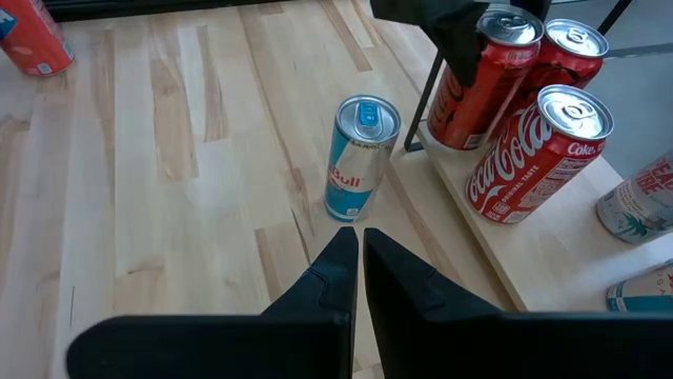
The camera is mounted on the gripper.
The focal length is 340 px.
Query: Planning a pinch grasp: is the Coca-Cola can @ (550, 142) narrower than the 36 mm finger gap? Answer yes or no.
Result: no
Query: Hey, how wide's the blue Red Bull can @ (365, 133), in mm? Leave out the unit.
Result: 47
Query: I'd like to know the distance between the Coca-Cola can @ (550, 142) and the blue Red Bull can @ (365, 133). (Unit: mm) Leave out the unit.
Result: 131
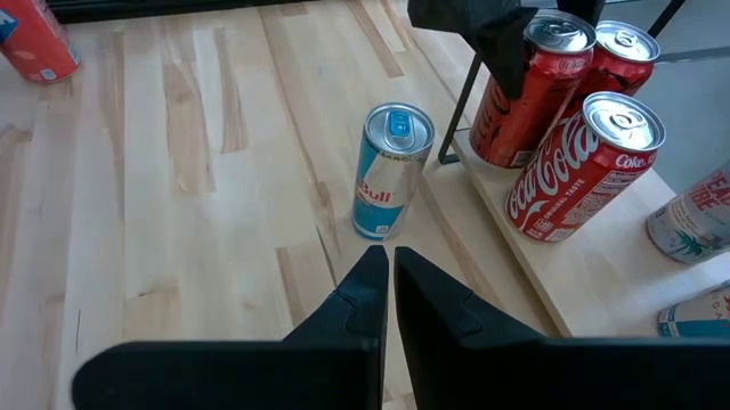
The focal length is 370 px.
Query: I'd like to know the distance between the Coca-Cola can @ (597, 154) and the blue Red Bull can @ (396, 144). (Unit: mm) Leave out the unit.
Result: 131
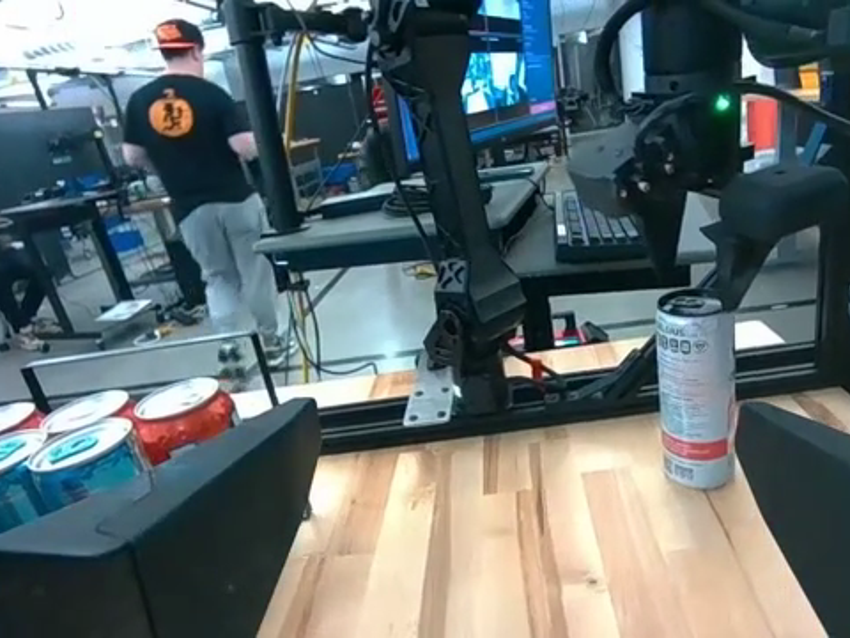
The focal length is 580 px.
Query: I'd like to know the distance between the red can @ (15, 417) and the tall white can @ (695, 321). (Unit: mm) Leave out the unit.
Result: 486
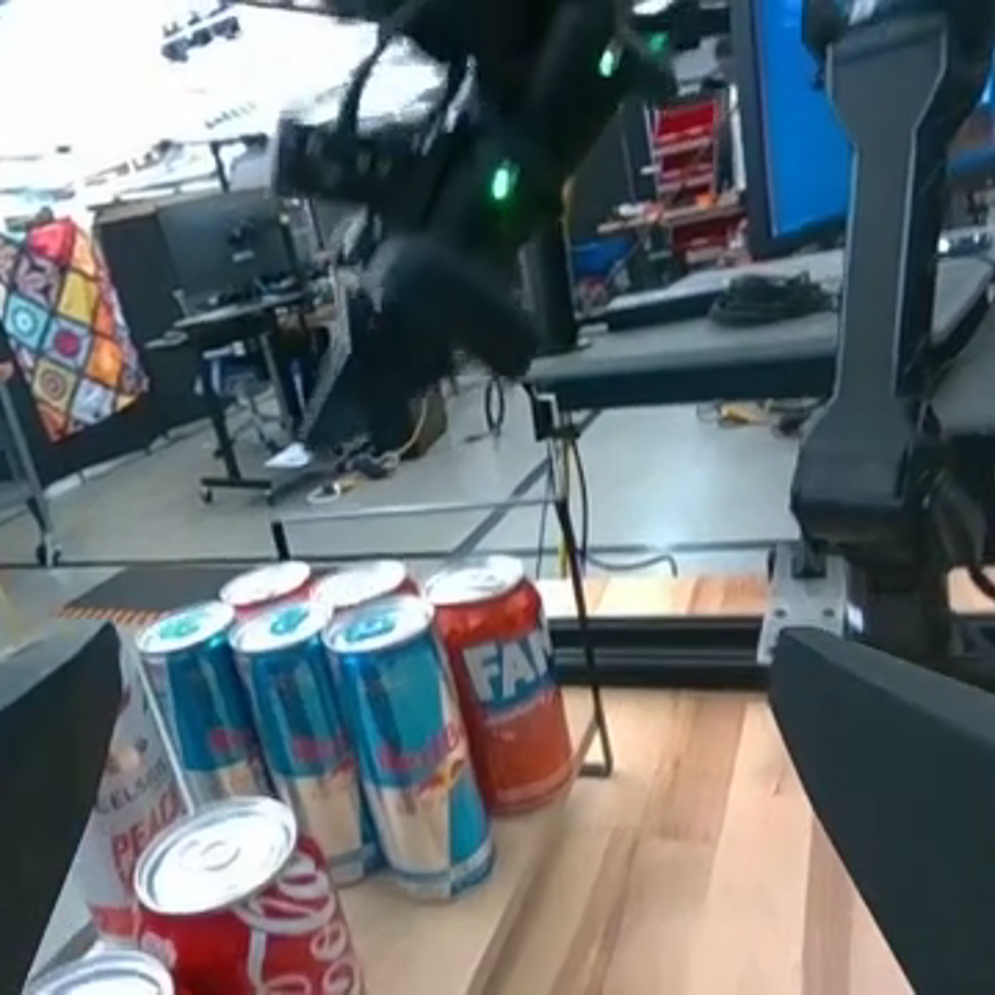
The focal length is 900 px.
Query: I'd like to know the distance between the Coca-Cola can @ (244, 930) and the orange can @ (485, 598). (Unit: mm) Leave out the unit.
Result: 211
